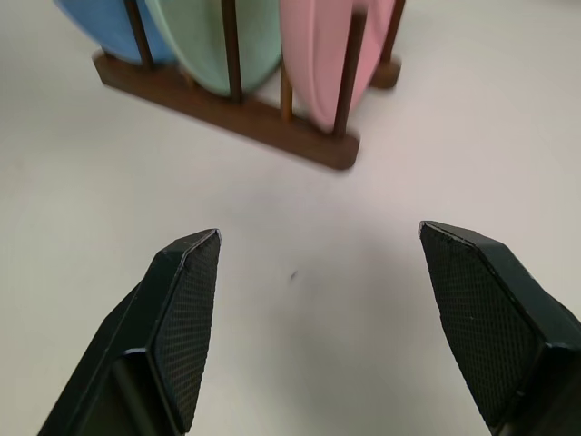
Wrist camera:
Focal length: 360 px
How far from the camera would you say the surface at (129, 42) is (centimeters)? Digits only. 25.8
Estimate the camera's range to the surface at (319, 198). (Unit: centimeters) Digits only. 22.7
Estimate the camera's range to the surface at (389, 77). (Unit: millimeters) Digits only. 283
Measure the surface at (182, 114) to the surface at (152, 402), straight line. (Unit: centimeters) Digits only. 24.7
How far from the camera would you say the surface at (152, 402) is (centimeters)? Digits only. 6.1
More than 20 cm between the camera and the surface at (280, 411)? No.
